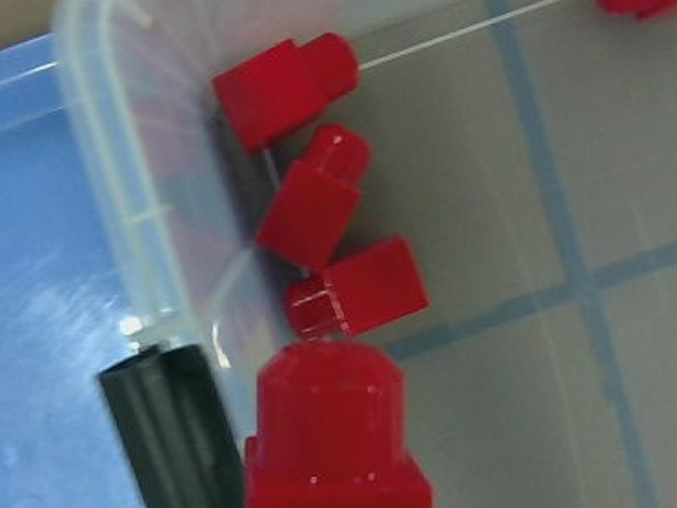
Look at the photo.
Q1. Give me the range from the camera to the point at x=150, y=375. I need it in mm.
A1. Depth: 200 mm.

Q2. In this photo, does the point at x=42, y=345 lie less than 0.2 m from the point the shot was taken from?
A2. Nope.

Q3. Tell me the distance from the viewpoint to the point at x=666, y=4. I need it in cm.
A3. 35.5 cm, roughly.

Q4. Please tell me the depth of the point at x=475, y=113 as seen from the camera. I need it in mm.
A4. I'd estimate 381 mm.

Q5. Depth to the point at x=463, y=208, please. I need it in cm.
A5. Estimated at 38.4 cm.

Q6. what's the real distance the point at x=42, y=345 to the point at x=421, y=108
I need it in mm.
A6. My estimate is 200 mm.

